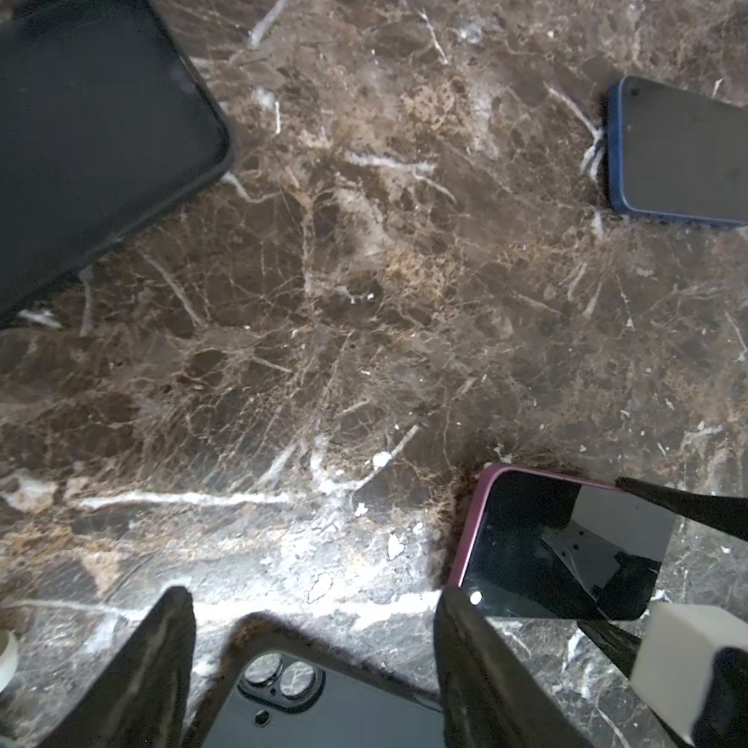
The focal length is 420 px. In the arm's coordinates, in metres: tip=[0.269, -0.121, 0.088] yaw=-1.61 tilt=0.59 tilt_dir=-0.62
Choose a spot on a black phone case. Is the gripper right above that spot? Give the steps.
Black phone case: at (24, 138)
Where the gripper would land: (238, 512)
Gap right in the image ≈ -0.074 m
Gap up in the image ≈ 0.128 m
Image right, in the arm's axes = (cos(yaw), sin(yaw)) = (cos(-1.61), sin(-1.61)) = (-0.039, -0.999)
Image up, in the arm's axes = (-sin(yaw), cos(yaw)) = (0.999, -0.039)
Move = gap right · image right + gap up · image up = -0.074 · (-0.039, -0.999) + 0.128 · (0.999, -0.039) = (0.131, 0.069) m
Target = tip + move = (0.269, -0.121) + (0.131, 0.069) = (0.400, -0.052) m
Distance to move = √(0.131² + 0.069²) = 0.148 m
Lined up (within 0.02 m)? 0.148 ≥ 0.02, so no
